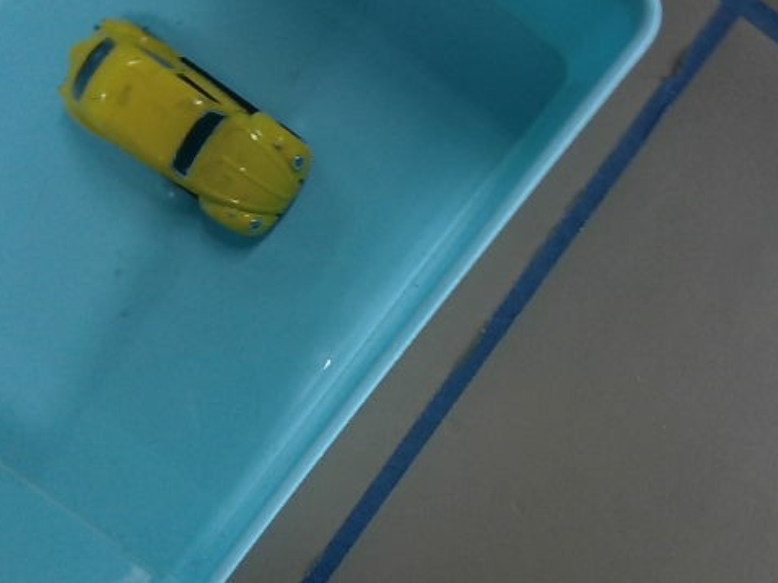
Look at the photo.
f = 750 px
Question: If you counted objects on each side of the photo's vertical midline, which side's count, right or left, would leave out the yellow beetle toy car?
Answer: Right.

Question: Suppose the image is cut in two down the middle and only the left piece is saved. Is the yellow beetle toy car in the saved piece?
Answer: Yes.

